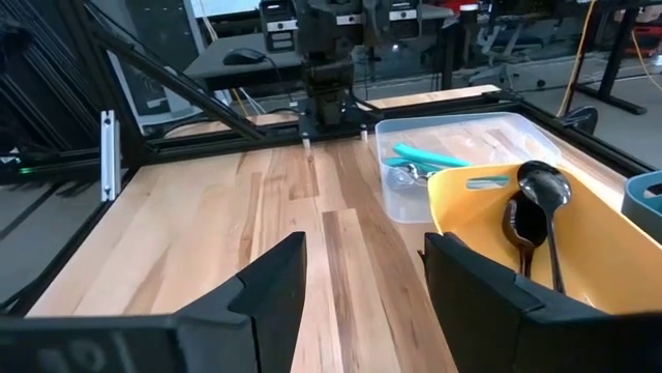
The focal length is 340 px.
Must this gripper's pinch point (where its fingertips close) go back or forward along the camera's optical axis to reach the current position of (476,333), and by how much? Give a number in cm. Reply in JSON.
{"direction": "back", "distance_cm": 3.5}

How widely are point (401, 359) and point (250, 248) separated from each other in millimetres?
211

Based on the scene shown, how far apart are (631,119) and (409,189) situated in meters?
2.853

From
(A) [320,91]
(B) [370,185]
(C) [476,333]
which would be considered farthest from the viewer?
(A) [320,91]

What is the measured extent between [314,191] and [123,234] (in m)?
0.261

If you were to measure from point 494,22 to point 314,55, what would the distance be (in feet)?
6.477

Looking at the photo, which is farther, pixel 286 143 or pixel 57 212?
pixel 57 212

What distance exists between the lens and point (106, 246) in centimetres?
42.4

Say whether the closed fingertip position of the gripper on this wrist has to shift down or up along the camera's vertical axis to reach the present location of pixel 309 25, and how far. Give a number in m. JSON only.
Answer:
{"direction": "up", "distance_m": 0.196}

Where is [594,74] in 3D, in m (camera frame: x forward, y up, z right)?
(3.066, 1.029, 2.360)

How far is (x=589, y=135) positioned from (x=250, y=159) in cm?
55.1

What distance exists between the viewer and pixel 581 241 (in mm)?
302

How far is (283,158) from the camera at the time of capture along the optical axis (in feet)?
1.915

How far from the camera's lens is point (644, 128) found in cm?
227.8

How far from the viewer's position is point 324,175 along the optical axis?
0.521m

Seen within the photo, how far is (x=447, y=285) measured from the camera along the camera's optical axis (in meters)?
0.088

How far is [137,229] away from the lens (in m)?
0.447

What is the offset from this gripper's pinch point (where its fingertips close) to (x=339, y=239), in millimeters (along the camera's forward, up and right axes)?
(286, -44, -8)

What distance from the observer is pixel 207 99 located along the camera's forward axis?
0.571 meters

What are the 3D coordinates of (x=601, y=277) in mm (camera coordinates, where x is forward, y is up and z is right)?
(282, -77, 223)

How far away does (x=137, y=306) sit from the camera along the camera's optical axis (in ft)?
1.109

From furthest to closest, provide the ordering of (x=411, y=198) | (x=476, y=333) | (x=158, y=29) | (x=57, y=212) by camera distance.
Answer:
(x=57, y=212) > (x=158, y=29) > (x=411, y=198) > (x=476, y=333)

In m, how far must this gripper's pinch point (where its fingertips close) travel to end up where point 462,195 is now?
0.276

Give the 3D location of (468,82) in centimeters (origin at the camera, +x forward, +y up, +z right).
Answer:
(325.2, 100.5, 126.5)

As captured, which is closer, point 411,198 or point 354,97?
point 411,198

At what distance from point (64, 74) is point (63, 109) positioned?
0.238 metres

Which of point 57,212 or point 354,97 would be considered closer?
point 354,97
